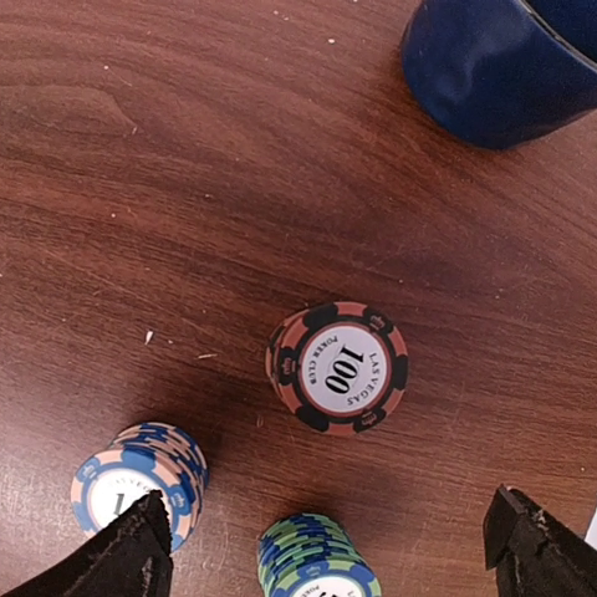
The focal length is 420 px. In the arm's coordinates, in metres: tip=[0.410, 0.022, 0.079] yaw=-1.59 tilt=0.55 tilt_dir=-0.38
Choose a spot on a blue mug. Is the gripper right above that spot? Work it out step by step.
Blue mug: pixel (503, 71)
Where the gripper would land: (296, 452)
Offset right in the picture ≈ 0.062 m
Offset up in the picture ≈ 0.132 m
Picture right, in the arm's axes = (cos(yaw), sin(yaw)) = (cos(-1.59), sin(-1.59)) = (-0.019, -1.000)
Picture up, in the arm's axes = (-sin(yaw), cos(yaw)) = (1.000, -0.019)
Move = offset right · picture right + offset up · picture up = 0.062 · (-0.019, -1.000) + 0.132 · (1.000, -0.019) = (0.131, -0.065) m
Target = tip + move = (0.410, 0.022) + (0.131, -0.065) = (0.541, -0.043) m
Length of the move = √(0.131² + (-0.065)²) = 0.146 m
Lined up (within 0.02 m)? 0.146 ≥ 0.02, so no
